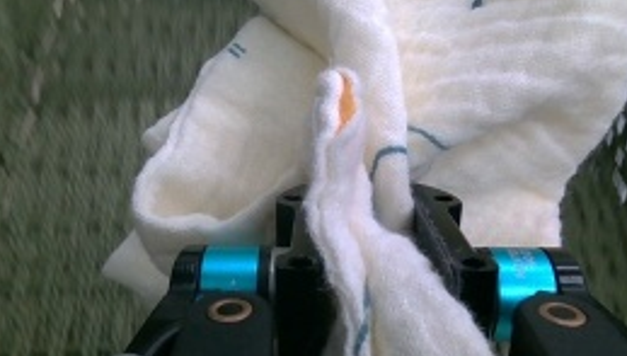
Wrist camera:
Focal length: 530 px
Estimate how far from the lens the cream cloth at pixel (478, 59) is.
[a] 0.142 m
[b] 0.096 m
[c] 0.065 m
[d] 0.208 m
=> a
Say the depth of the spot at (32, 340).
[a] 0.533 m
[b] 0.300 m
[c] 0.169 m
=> c
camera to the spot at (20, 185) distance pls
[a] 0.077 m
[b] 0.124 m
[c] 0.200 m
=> c
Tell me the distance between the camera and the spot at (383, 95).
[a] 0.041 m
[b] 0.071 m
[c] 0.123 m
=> c
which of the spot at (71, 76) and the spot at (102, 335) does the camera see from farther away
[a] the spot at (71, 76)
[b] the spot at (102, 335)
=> a
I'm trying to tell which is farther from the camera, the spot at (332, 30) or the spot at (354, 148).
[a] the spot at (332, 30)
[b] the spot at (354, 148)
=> a
